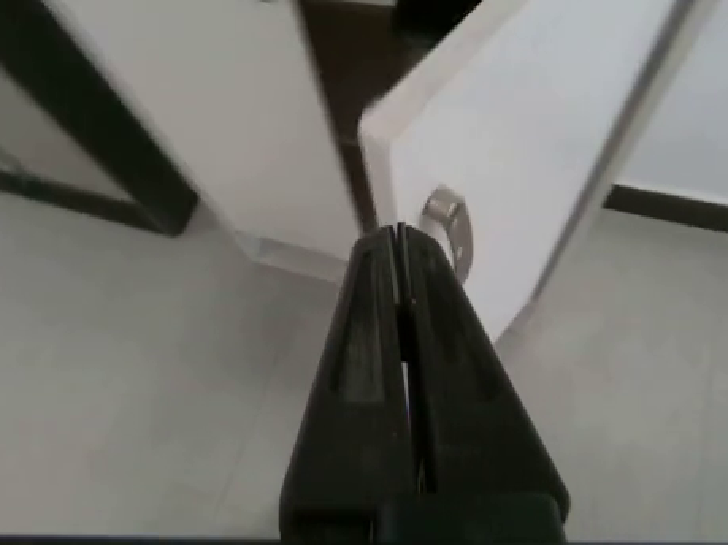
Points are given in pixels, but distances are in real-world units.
**Say how far the point at [275, 165] is from the point at [119, 99]. Spell it out.**
three hundred sixty-five millimetres

**Depth to the point at [275, 165], please. Spell it out.**
seven hundred forty-nine millimetres

**Estimate, in the real 3D scene, the distance from the point at [205, 216] to the point at [227, 186]. Spell it out.**
three hundred seventy-two millimetres

**So how far away from us is the point at [205, 216] in this picture? Spell it out.**
one thousand two hundred thirteen millimetres

**Find the distance between the point at [192, 81] and the camera. Spell it out.**
six hundred fourteen millimetres

**How far off is the point at [289, 149] from whoever took this picture? Spell it out.**
six hundred ninety-two millimetres

**How far off is the point at [227, 186] from whoever took this picture? Spell it out.**
eight hundred seventy millimetres

